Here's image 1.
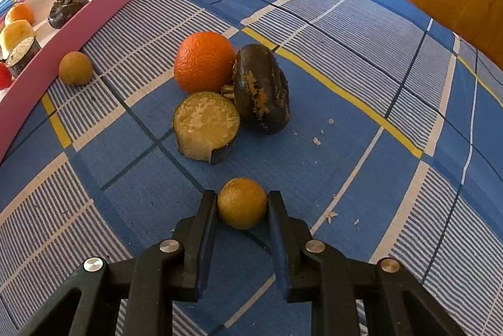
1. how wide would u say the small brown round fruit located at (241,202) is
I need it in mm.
23
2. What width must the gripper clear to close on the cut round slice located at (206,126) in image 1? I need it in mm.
32
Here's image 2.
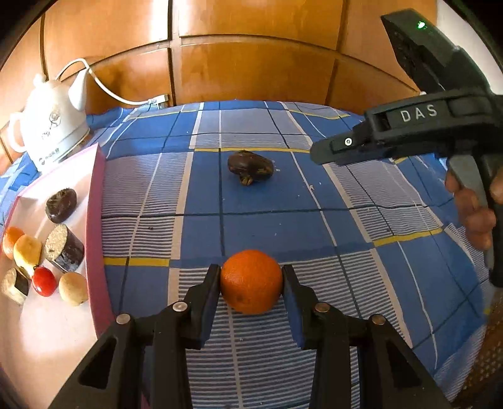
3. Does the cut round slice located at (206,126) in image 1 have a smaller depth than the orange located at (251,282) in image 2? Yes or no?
No.
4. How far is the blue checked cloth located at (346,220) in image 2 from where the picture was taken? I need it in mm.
177
